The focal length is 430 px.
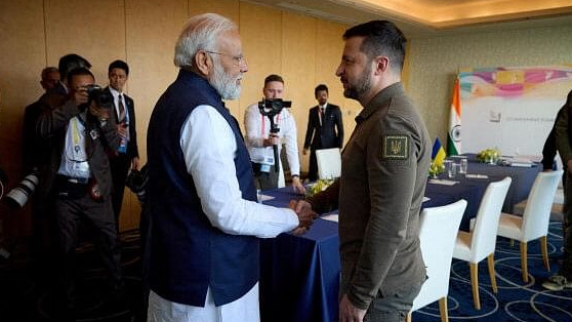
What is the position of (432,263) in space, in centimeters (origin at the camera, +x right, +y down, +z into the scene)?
(78, 55, 229)

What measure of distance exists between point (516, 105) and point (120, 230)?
6.87 metres

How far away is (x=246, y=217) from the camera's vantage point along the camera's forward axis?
1.28 metres

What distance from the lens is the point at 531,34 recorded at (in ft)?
24.8

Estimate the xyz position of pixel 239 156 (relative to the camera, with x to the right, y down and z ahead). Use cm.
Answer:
(-15, -1, 135)

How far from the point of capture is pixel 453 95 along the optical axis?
8390 mm

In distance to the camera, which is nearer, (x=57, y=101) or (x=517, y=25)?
(x=57, y=101)

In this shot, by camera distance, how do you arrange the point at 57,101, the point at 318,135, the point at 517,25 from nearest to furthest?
the point at 57,101 → the point at 318,135 → the point at 517,25

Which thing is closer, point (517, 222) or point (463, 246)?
point (463, 246)

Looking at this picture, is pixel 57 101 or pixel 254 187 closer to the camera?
pixel 254 187

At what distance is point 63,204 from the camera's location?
109 inches

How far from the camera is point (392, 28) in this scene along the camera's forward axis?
136 centimetres

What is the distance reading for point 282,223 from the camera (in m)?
1.40

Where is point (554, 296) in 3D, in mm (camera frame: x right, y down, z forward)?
(2000, 1014, 3184)

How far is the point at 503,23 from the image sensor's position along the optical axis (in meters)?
7.13

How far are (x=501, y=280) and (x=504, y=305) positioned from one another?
503 millimetres

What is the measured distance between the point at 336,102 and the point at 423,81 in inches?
95.9

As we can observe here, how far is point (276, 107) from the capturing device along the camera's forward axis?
299cm

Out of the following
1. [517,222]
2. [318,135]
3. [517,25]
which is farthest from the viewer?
[517,25]

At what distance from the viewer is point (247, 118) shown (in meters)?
3.71

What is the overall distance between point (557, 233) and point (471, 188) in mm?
2192

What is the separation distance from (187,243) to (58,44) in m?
3.70

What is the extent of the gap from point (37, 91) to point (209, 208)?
11.9 feet
